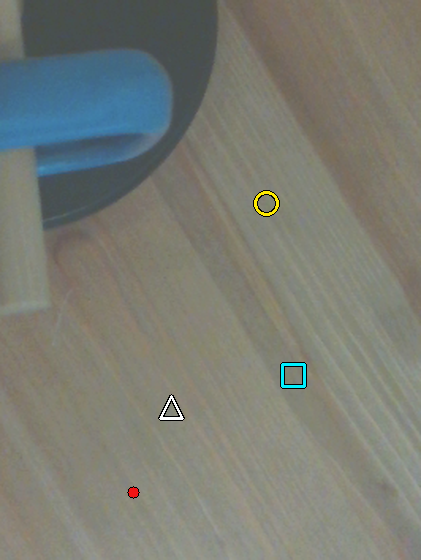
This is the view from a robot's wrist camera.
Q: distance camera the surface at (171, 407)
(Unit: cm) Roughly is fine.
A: Around 36 centimeters
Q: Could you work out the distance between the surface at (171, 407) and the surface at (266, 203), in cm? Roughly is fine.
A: Around 8 centimeters
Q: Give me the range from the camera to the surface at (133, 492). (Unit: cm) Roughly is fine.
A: Around 35 centimeters
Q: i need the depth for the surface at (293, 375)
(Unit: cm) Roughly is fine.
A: Around 36 centimeters
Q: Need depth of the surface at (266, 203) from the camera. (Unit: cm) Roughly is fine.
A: Around 36 centimeters
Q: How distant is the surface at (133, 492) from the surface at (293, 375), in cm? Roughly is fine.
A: Around 7 centimeters
